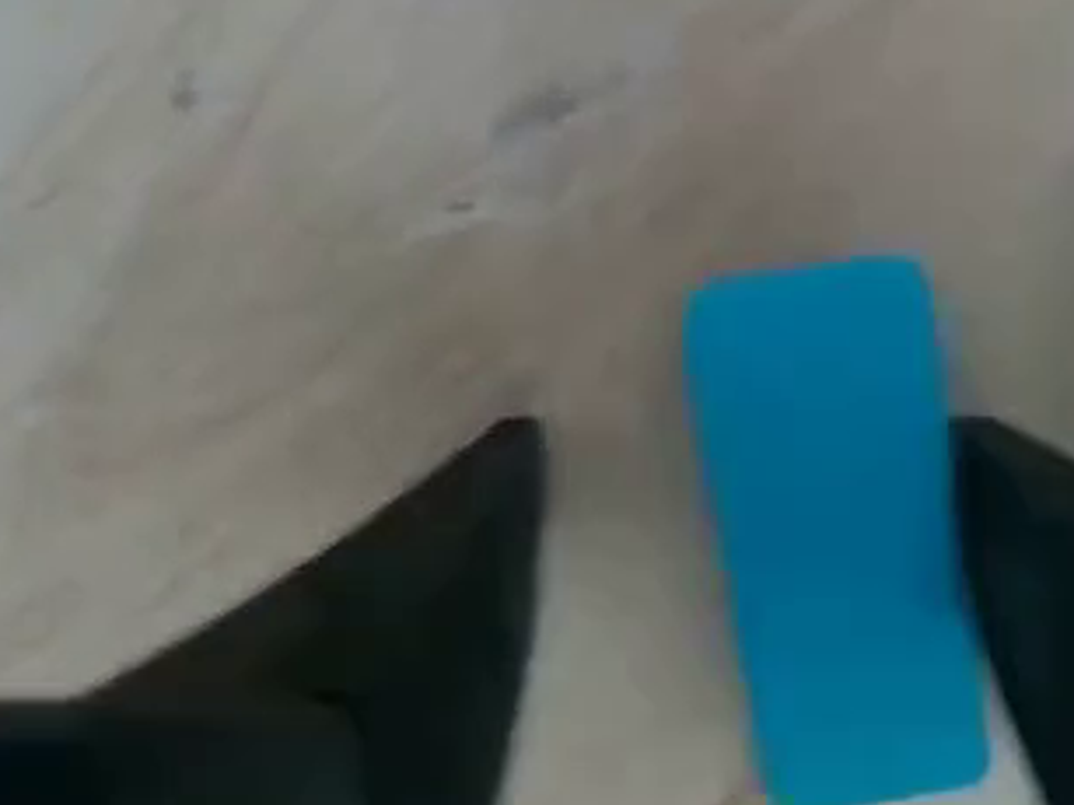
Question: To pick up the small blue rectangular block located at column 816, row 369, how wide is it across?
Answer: 1.9 centimetres

